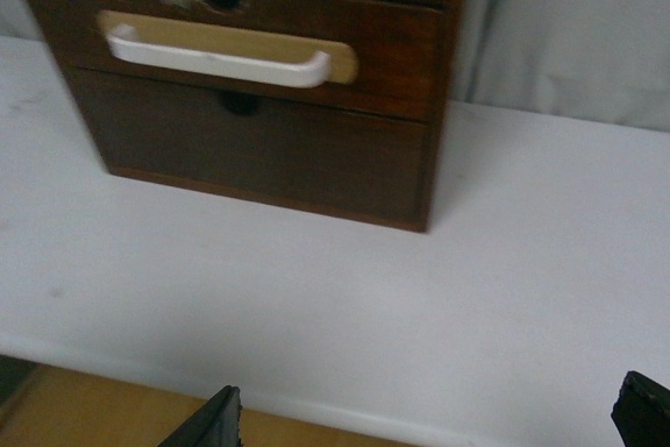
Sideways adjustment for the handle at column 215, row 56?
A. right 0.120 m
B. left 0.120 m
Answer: B
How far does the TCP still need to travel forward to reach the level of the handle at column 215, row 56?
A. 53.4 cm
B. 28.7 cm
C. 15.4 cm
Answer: B
